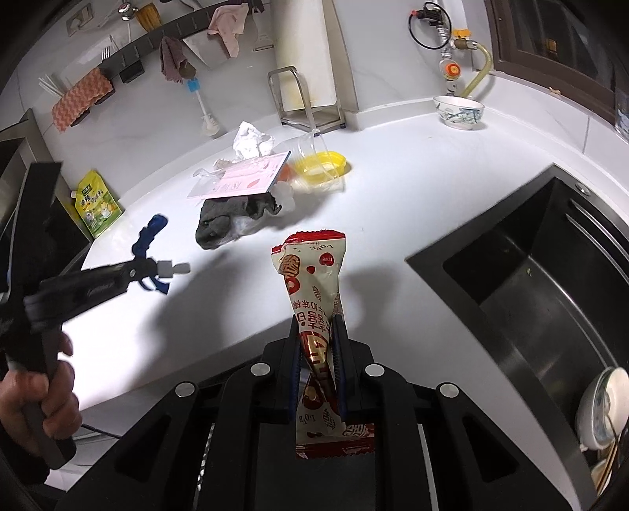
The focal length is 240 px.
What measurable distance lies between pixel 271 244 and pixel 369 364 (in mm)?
201

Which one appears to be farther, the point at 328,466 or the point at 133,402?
the point at 133,402

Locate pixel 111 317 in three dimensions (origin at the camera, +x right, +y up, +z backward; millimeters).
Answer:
(-294, -70, -250)

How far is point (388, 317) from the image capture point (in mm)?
175

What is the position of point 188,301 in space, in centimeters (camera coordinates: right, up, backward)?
(-13.6, -3.6, -23.3)

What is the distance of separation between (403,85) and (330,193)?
0.386 metres

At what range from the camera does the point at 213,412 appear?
0.061 metres

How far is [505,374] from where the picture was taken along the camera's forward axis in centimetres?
11.9

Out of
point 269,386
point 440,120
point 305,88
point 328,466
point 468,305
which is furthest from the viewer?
point 440,120

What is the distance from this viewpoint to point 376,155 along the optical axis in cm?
34.9

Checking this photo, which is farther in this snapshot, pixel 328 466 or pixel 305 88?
pixel 305 88

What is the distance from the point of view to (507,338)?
13.4 cm

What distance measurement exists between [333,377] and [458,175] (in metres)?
0.314

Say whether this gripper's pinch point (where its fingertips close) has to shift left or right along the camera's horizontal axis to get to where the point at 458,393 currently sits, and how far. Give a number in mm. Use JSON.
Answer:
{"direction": "right", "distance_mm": 45}

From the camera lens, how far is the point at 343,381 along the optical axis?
0.073 meters

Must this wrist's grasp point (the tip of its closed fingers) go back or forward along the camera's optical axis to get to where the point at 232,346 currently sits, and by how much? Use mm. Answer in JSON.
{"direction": "forward", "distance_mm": 60}

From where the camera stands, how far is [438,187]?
10.38 inches

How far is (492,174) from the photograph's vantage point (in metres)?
0.262

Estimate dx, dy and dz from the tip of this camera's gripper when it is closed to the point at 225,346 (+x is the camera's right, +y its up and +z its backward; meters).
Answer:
(-0.078, -0.030, -0.060)

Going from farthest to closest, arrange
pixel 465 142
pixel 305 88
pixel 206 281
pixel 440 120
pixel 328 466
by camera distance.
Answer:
pixel 440 120, pixel 305 88, pixel 465 142, pixel 206 281, pixel 328 466

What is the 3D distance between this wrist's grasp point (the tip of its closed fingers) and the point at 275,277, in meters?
0.109

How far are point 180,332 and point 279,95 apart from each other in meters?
0.621

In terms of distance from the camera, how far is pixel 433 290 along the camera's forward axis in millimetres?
179

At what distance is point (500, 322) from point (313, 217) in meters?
0.218

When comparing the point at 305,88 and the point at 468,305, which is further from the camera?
the point at 305,88

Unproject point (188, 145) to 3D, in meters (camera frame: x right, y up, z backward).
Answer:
(-0.347, 0.334, -0.533)

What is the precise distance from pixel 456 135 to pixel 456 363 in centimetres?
43.7
